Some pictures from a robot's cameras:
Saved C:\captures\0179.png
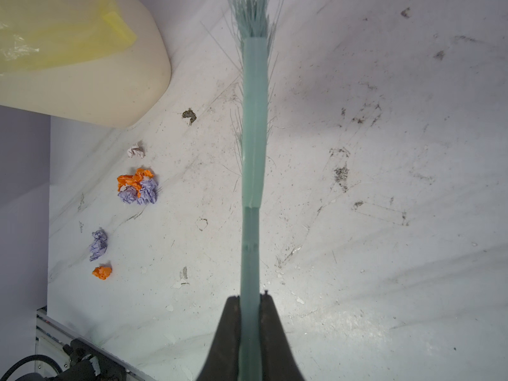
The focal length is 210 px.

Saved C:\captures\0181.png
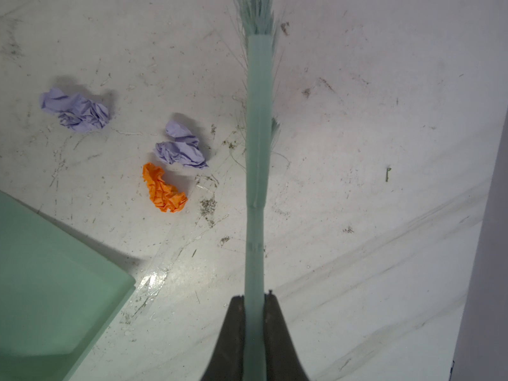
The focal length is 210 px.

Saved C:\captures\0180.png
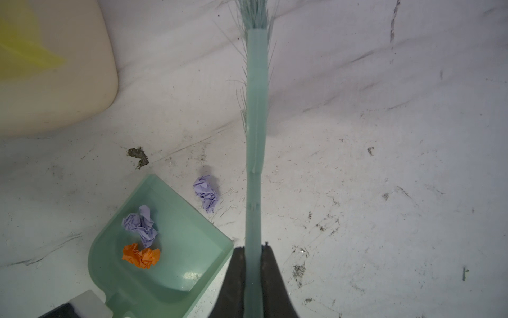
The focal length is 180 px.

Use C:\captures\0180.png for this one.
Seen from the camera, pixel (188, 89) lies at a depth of 24 centimeters.
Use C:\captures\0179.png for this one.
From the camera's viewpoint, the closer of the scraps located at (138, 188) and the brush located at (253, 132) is the brush.
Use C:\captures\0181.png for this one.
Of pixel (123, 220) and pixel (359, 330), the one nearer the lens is pixel (123, 220).
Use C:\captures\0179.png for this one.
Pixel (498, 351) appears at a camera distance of 20 centimeters.
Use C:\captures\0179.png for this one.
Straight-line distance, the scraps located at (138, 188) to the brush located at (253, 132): 38 centimeters.
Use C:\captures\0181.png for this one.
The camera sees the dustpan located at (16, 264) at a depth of 18 centimeters.
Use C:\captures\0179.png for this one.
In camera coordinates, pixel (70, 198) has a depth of 53 centimeters.
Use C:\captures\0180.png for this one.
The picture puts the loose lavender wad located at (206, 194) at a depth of 24 centimeters.
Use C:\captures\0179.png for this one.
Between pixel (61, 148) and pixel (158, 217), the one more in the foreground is pixel (158, 217).
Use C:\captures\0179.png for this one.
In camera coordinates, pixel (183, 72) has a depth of 36 centimeters.
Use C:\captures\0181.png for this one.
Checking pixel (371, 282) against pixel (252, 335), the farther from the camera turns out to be pixel (371, 282).
